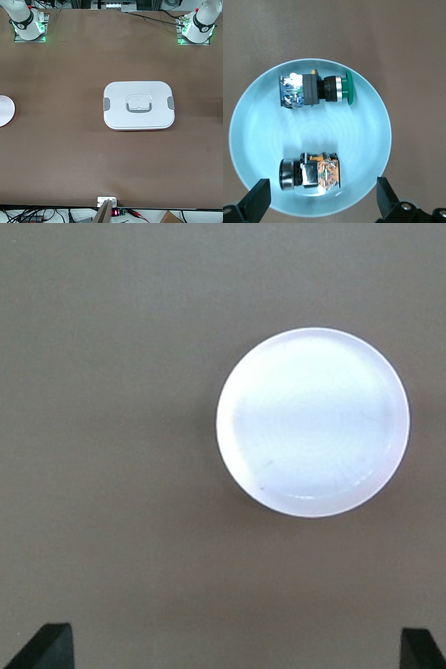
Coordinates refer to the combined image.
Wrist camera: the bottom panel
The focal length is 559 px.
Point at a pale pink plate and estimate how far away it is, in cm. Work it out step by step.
Pixel: (314, 420)
Edges: (216, 423), (410, 423)
Size in the image = 410 - 216 = 194 px
True size ≈ 18.6 cm
Depth = focal length · true size / size in the image = 559 · 18.6 / 194 = 53.6 cm
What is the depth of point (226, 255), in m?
0.517
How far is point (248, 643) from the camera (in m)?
0.600
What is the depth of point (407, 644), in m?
0.140
